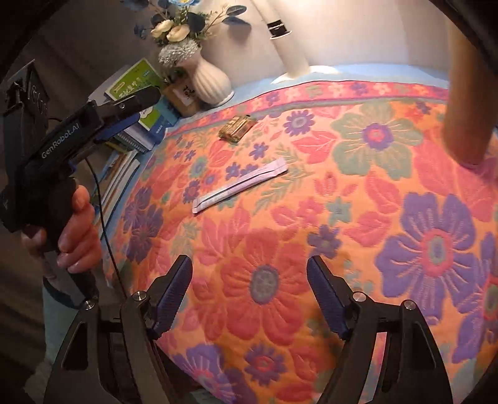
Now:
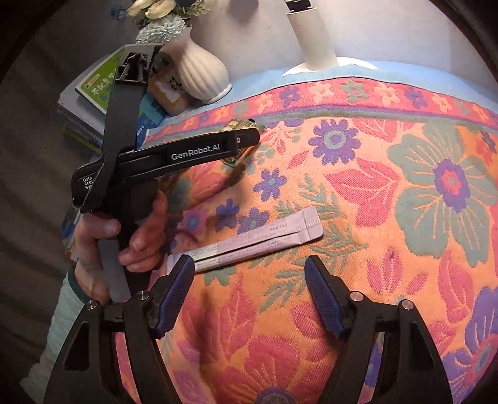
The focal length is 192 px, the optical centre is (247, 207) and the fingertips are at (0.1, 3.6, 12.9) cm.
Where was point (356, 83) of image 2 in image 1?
[316, 85]
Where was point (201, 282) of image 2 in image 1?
[216, 210]
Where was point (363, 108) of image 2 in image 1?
[319, 101]
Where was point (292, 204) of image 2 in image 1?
[271, 159]
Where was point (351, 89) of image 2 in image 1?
[311, 90]
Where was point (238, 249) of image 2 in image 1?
[239, 184]
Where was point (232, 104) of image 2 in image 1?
[235, 106]
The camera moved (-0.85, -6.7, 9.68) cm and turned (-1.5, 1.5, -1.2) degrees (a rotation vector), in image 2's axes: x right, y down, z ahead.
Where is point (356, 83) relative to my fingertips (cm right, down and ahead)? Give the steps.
Match in image 1: (316, 85)
Lens distortion: too large to triangulate
Depth ≈ 14.6 cm
Right of the camera ≈ 11.6 cm
Down from the camera ≈ -13.1 cm
From the fingertips = (right, down, depth) − fingertips = (11.6, -13.1, 14.6) − (0.1, 3.6, 12.9) = (11.5, -16.7, 1.7) cm
Is that point where the fingertips would close? no
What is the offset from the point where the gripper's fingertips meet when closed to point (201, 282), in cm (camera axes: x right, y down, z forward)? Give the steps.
Match in image 1: (216, 210)
Lens distortion: too large to triangulate
Depth ≈ 15.0 cm
Right of the camera ≈ -3.8 cm
Down from the camera ≈ 6.3 cm
From the fingertips = (right, down, depth) − fingertips = (-3.8, 6.3, 15.0) − (0.1, 3.6, 12.9) = (-3.9, 2.7, 2.1) cm
Is that point where the fingertips would close? no
